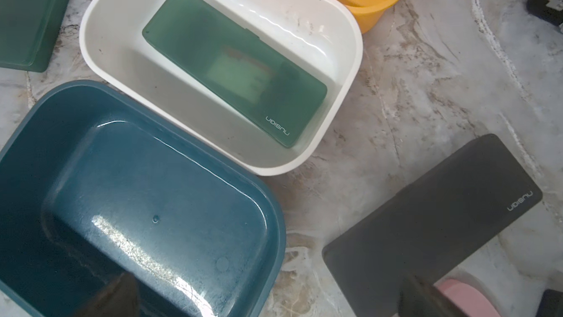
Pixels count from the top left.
How far should the end effector advance along its axis to be level with the white bin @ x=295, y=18 (mm)? No need to be exact. 249
If the gripper moves 600 mm in the direction it points, is it still short of the green pencil case @ x=16, y=39, or not? Yes or no? No
How much should the claw move across and up or down to aim at the white bin (mm)? No need to be exact. Count left and up as positive. -25, 53
Before grasping the green pencil case @ x=16, y=39, what lateral and vertical alignment move is needed (mm)? No need to be exact. Positive means left and up. 278, 33
